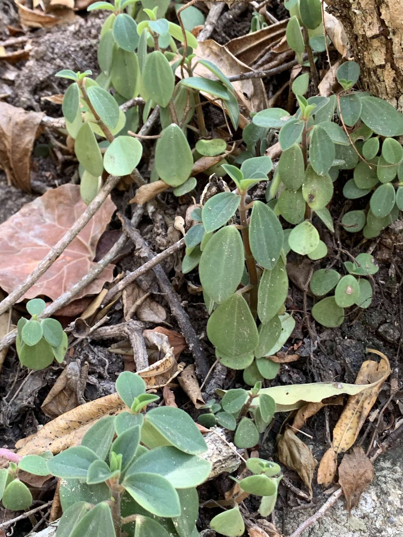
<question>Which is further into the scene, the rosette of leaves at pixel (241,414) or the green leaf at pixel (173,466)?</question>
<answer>The farther one is the rosette of leaves.</answer>
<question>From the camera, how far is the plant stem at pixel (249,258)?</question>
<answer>The plant stem at pixel (249,258) sits about 13.6 inches away.</answer>
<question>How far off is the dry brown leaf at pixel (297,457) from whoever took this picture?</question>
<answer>I'd say 13.6 inches.</answer>
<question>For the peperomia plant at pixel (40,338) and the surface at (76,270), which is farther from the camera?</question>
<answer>The more distant is the surface at (76,270).</answer>
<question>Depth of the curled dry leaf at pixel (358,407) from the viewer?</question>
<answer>14.2 inches or so.</answer>
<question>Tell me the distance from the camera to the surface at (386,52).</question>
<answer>Around 14.1 inches.</answer>
